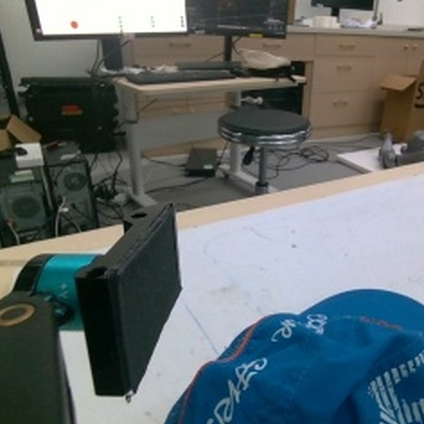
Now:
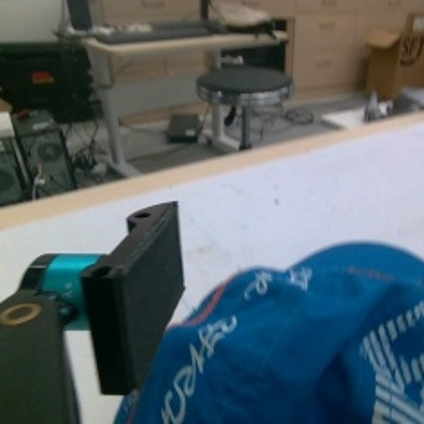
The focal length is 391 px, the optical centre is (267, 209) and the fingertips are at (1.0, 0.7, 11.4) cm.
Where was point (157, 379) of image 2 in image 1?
[199, 407]
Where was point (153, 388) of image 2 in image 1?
[196, 414]
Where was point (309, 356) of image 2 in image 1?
[327, 394]
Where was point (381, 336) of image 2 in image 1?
[386, 381]
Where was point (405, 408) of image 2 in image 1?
out of view
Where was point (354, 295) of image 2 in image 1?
[364, 344]
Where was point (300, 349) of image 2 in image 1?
[320, 388]
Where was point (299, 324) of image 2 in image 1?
[318, 367]
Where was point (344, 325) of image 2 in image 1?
[355, 369]
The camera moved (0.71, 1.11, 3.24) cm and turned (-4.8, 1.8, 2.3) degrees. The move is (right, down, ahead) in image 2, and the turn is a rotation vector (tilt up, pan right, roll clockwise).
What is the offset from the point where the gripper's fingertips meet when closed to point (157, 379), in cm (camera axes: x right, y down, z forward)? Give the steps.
In image 1: (199, 407)
Lens distortion: small
Without the rotation = (199, 407) rotated by (4.8, -1.8, -2.3) degrees = (196, 371)
Shift in x = 196 - 157 = 39 px
Pixels from centre = 196 - 267 = -71 px
Depth = (focal length * move right - pixels from centre * move ahead) / shift = (391 * 0.71 - (-71) * 3.24) / 39 = (277.61 - (-230.04)) / 39 = 507.65 / 39 = 13.0 cm
Right of the camera = (x - centre x) * depth / focal length = (157 - 267) * 13.0 / 391 = -3.7 cm
Down from the camera = (y - centre y) * depth / focal length = (379 - 209) * 13.0 / 391 = 5.7 cm
Offset = (right, down, depth) - fingertips = (-3.7, 5.7, 13.0) - (1.0, 0.7, 11.4) = (-4.7, 5.0, 1.6) cm
Would the fingertips close on that exact spot? no
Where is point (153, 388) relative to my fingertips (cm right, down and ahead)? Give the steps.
In image 1: (196, 414)
Lens distortion: small
Without the rotation = (196, 414) rotated by (4.8, -1.8, -2.3) degrees = (194, 378)
Shift in x = 194 - 153 = 41 px
Pixels from centre = 194 - 267 = -73 px
Depth = (focal length * move right - pixels from centre * move ahead) / shift = (391 * 0.71 - (-73) * 3.24) / 41 = (277.61 - (-236.52)) / 41 = 514.13 / 41 = 12.5 cm
Right of the camera = (x - centre x) * depth / focal length = (153 - 267) * 12.5 / 391 = -3.6 cm
Down from the camera = (y - centre y) * depth / focal length = (388 - 209) * 12.5 / 391 = 5.7 cm
Offset = (right, down, depth) - fingertips = (-3.6, 5.7, 12.5) - (1.0, 0.7, 11.4) = (-4.6, 5.0, 1.1) cm
Would the fingertips close on that exact spot? no
